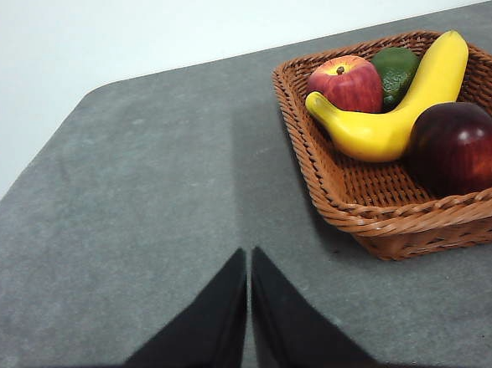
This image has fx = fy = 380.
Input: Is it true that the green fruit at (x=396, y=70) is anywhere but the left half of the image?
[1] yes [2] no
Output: 1
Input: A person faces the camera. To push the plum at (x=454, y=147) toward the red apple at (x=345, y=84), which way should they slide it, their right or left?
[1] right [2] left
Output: 1
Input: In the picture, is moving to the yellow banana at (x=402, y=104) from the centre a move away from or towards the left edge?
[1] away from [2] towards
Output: 1
